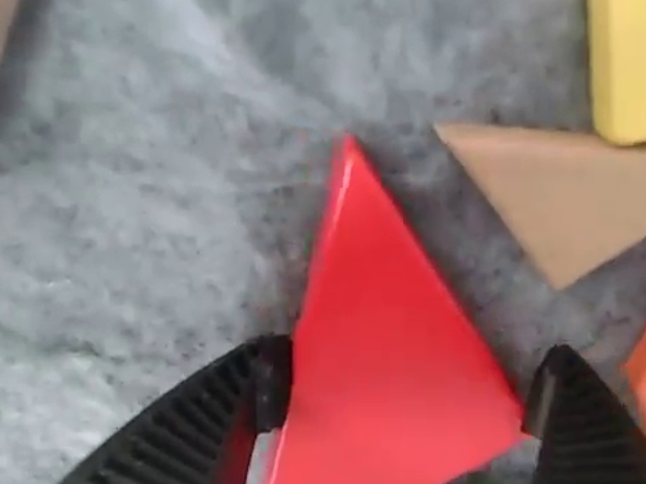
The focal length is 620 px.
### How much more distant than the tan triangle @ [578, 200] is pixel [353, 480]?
1.1 inches

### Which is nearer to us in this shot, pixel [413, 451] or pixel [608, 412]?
Pixel [608, 412]

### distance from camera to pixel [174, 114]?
3.9 inches

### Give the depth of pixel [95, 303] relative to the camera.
4.5 inches

